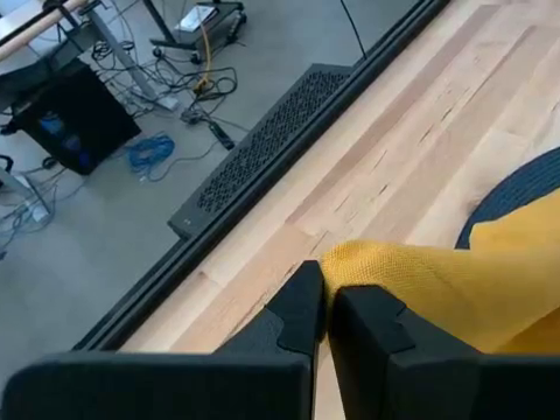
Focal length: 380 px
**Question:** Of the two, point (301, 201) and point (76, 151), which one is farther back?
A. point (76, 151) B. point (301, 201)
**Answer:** A

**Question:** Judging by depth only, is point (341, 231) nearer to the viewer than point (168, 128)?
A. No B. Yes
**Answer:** B

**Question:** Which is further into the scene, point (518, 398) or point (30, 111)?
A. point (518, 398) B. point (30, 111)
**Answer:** B

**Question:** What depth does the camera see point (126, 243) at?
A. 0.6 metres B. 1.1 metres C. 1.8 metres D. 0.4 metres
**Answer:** C

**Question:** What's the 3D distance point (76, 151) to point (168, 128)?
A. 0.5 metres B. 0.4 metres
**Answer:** A

